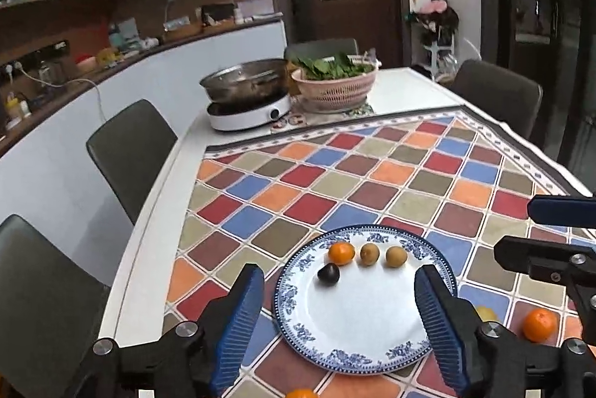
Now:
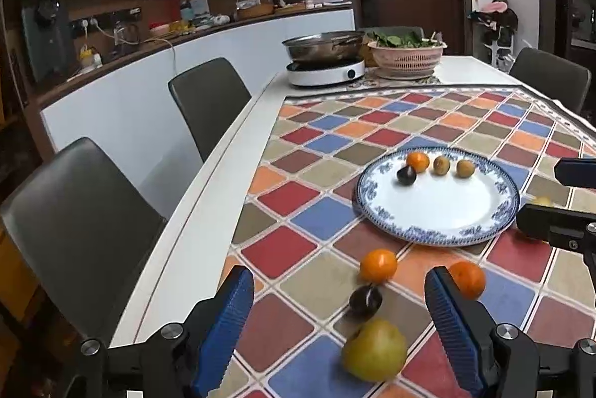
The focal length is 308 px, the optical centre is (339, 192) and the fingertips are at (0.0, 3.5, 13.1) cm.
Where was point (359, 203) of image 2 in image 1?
[277, 319]
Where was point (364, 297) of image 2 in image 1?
out of view
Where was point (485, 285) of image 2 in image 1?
out of view
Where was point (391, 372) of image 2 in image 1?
out of view
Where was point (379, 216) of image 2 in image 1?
[298, 338]
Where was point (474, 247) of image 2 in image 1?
[402, 370]
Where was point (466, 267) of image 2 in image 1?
out of view
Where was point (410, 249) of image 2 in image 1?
[332, 378]
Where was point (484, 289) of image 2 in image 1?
out of view
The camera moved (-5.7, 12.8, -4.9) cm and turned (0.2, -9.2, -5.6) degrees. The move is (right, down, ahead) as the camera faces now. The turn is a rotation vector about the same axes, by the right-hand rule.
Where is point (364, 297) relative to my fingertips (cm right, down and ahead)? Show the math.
Same point in image 1: out of view, so can't triangulate
Estimated depth: about 25.2 cm
Right of the camera: about 2.2 cm
Down from the camera: about 9.0 cm
Offset = (right, down, depth) - fingertips = (2.2, 9.0, 25.2) - (0.0, 3.5, 13.1) = (2.2, 5.5, 12.1) cm
Between the fingers? no
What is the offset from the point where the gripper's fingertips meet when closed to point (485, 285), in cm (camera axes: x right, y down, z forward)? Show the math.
Same point in image 1: out of view, so can't triangulate
Estimated depth: about 24.3 cm
Right of the camera: about 13.0 cm
Down from the camera: about 8.3 cm
Offset = (right, down, depth) - fingertips = (13.0, 8.3, 24.3) - (0.0, 3.5, 13.1) = (13.0, 4.8, 11.2) cm
Between the fingers? no
